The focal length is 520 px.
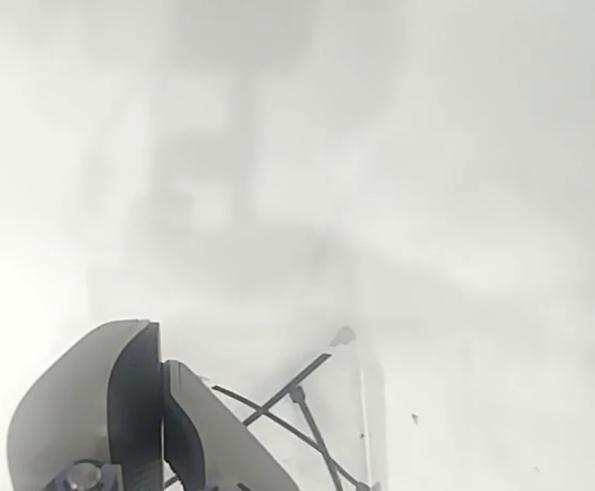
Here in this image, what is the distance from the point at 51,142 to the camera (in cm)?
16.9

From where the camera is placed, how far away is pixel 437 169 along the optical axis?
0.558 feet

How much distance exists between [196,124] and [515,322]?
0.380 ft

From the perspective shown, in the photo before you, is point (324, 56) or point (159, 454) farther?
point (324, 56)

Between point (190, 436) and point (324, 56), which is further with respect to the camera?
point (324, 56)

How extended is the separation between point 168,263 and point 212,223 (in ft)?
0.065

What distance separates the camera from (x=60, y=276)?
0.175 metres

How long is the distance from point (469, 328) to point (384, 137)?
0.064 meters

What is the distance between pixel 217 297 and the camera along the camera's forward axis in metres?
0.176

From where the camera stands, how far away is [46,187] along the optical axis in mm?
171

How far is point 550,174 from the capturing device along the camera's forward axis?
0.559 ft

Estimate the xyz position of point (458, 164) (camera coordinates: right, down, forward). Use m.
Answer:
(0.045, -0.022, 0.170)

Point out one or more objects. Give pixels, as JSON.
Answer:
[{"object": "zip tie", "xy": [252, 404]}, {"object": "clear plastic tray", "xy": [377, 449]}]

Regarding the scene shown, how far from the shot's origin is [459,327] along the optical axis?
0.579 ft

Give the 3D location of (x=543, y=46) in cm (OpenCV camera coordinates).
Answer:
(6.3, -5.1, 16.6)

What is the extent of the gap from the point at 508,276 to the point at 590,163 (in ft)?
0.118

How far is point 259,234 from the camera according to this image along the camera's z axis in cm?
17.3
